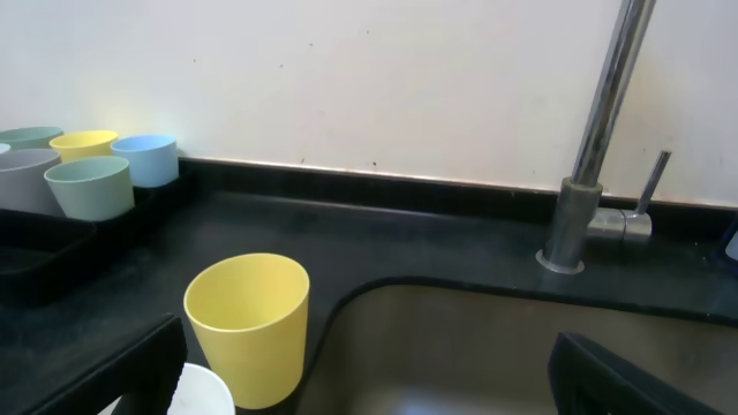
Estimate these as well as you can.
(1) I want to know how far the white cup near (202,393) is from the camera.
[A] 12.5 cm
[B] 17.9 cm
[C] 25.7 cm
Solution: B
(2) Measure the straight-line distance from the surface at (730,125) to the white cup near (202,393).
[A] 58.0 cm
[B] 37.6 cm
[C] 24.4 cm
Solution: A
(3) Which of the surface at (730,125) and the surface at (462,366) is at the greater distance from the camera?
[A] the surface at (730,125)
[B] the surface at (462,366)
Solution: A
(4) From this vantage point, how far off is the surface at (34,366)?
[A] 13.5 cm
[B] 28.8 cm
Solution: B
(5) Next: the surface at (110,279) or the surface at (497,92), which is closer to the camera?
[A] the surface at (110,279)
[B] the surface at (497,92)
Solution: A
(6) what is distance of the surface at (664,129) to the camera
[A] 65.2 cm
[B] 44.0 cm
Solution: B
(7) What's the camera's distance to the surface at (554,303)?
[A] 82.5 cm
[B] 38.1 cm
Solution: B
